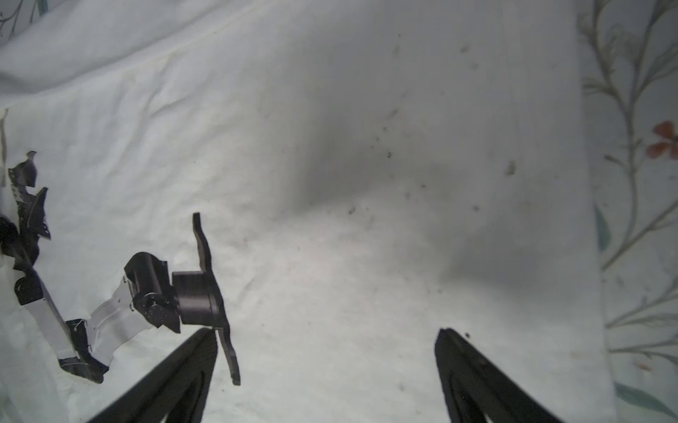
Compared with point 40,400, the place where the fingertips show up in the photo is higher.
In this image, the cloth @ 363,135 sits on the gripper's right.
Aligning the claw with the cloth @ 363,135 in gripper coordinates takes 2.0 cm to the right and 6.3 cm up.
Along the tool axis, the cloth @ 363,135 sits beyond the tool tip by 6.2 cm.
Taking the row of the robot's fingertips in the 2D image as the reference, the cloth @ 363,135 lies above it.
